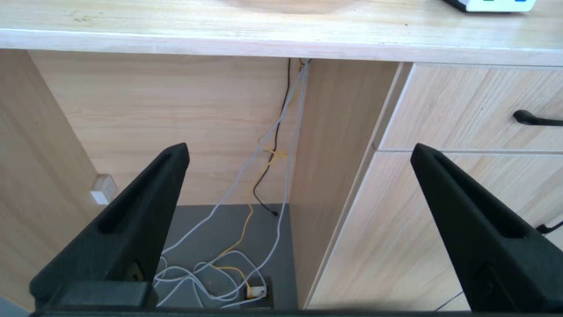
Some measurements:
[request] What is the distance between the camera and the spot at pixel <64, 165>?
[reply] 34.1 inches
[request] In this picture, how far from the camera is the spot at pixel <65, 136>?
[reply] 34.1 inches
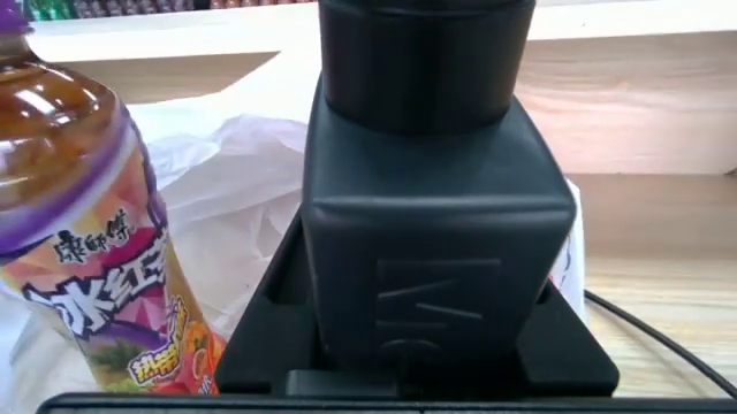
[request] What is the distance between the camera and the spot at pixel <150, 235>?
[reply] 5.5 inches
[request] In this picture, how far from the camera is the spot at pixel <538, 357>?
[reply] 2.7 inches
